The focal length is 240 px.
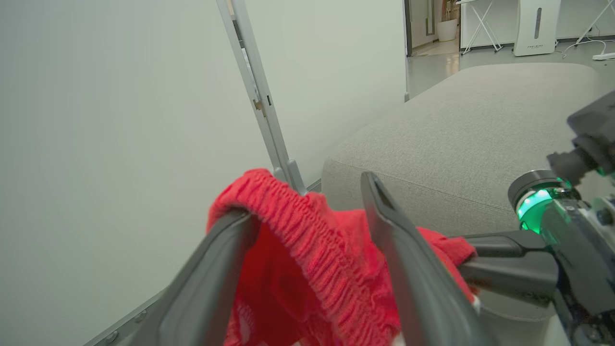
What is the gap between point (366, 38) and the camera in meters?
1.081

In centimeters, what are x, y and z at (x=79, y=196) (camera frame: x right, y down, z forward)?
(-53.6, 7.4, 53.0)

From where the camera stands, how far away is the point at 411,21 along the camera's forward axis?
3799 millimetres

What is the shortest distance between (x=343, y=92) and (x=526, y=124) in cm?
67.6

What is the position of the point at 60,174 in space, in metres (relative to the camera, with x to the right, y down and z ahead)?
(-0.553, 0.021, 0.502)

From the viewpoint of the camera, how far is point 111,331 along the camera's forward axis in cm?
63.9

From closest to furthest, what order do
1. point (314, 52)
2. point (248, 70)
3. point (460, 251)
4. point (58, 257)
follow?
point (460, 251) → point (58, 257) → point (248, 70) → point (314, 52)

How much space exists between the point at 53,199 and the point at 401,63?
1.516 meters

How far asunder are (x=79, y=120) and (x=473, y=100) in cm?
102.8

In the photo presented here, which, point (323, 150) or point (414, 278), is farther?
point (323, 150)

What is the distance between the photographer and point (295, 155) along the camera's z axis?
0.947m

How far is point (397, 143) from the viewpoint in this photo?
58.5cm

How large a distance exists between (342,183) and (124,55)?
613mm

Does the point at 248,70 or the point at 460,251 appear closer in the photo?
the point at 460,251

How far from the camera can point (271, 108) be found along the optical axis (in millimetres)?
832

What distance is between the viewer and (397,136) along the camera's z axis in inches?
24.03

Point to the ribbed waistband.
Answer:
(308,231)

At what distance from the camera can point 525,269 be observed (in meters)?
0.120
